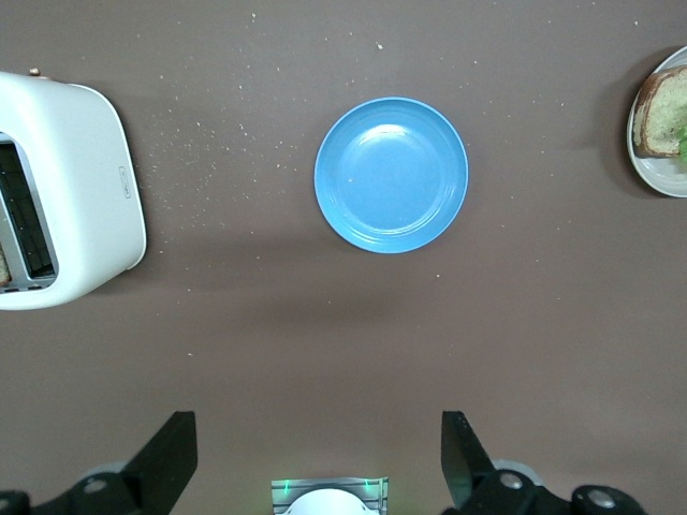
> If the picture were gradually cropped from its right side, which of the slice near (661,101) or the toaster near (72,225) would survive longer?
the toaster
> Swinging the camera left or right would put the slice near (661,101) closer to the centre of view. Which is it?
right
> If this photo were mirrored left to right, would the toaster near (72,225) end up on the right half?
yes
